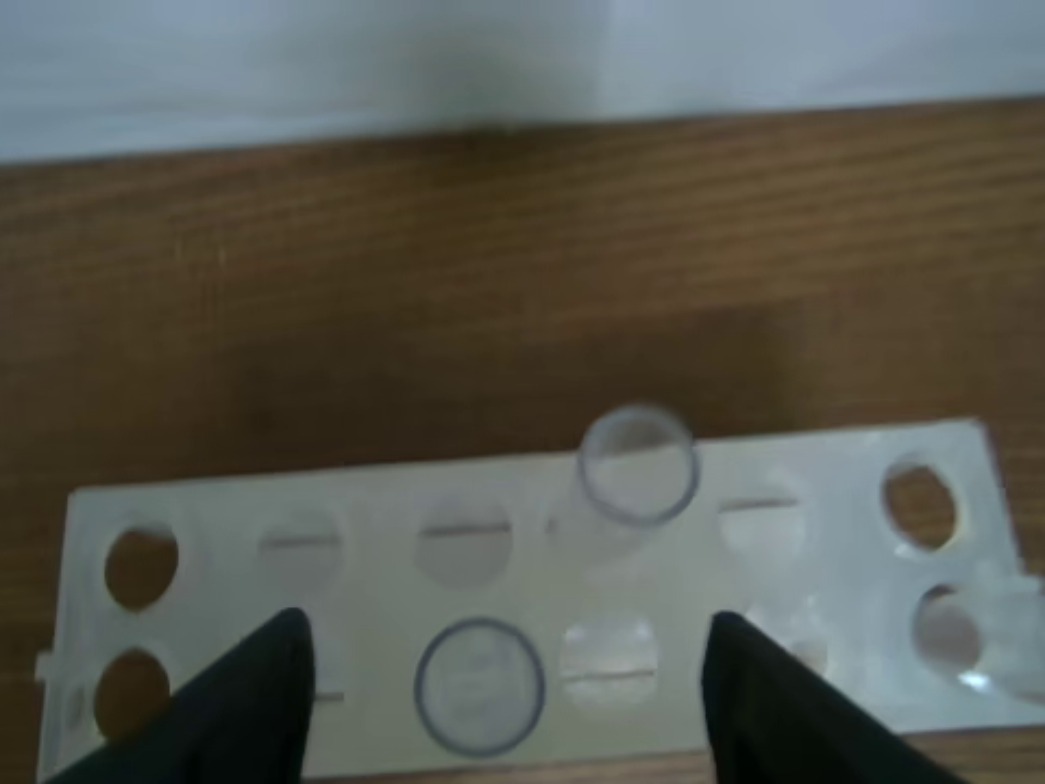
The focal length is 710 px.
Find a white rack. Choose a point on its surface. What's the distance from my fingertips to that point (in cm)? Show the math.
Where the fingertips would meet: pixel (505, 655), depth ≈ 9.7 cm
White rack: pixel (384, 512), depth ≈ 13.8 cm
Forward = object depth - fingertip depth = 13.8 - 9.7 = 4.1 cm
Right of the fingertips ≈ -2.4 cm
Down from the fingertips ≈ -1.3 cm
Total distance = sqrt(forward^2 + right^2 + down^2) = sqrt(4.1^2 + (-2.4)^2 + (-1.3)^2) = 4.9 cm
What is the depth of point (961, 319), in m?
0.242
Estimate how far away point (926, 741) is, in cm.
20.4
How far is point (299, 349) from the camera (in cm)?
24.3
